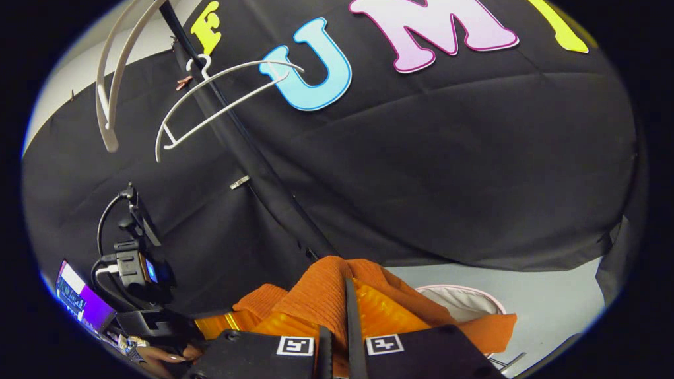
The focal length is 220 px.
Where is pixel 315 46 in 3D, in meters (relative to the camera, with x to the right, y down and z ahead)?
(-0.059, -0.462, 0.468)

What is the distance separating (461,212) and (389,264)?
27.22 inches

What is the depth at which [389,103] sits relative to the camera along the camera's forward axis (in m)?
0.495

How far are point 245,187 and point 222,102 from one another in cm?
63.3

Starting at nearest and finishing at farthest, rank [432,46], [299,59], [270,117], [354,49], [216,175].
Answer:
[432,46]
[354,49]
[299,59]
[270,117]
[216,175]

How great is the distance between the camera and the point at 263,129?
2.611 feet

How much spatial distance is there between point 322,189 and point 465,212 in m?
0.575

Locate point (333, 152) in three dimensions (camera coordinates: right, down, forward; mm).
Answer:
(-11, -141, 703)

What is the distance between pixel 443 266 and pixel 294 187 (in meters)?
0.910

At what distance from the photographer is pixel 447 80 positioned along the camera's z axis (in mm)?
376

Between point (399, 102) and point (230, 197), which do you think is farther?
point (230, 197)

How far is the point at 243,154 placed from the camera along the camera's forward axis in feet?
2.886

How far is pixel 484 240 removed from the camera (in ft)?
2.093

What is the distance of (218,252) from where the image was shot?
0.921 m

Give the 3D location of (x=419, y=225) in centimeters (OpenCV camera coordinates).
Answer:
(31.9, 15.9, 76.1)

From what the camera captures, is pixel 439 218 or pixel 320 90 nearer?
pixel 320 90

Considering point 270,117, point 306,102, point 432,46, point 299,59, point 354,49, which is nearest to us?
point 432,46

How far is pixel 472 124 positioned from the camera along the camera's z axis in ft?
1.355

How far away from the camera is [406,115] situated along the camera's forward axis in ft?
1.627

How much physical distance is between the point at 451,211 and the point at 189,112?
1.216m

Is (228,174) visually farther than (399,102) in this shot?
Yes

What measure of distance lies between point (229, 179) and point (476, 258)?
123.7cm

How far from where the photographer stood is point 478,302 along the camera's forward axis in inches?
10.69
